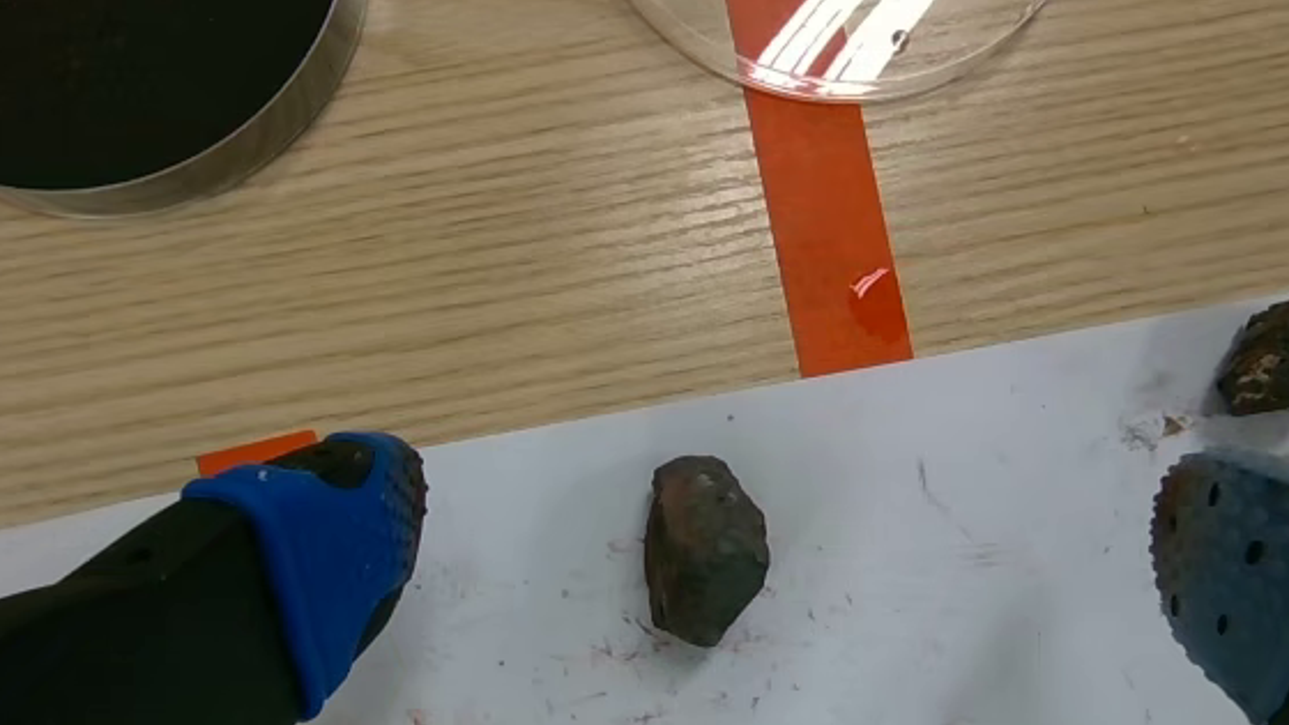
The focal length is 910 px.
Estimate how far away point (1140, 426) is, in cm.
15.6
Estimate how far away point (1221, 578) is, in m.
0.10
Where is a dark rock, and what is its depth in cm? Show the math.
Pixel: (707, 560)
Edge pixels: (706, 456), (706, 645)
Size in pixels = 645 − 456 = 189 px
Physical size ≈ 2.9 cm
Distance = focal length × physical size / size in pixels = 910 × 2.9 / 189 = 14.0 cm
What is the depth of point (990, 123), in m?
0.16
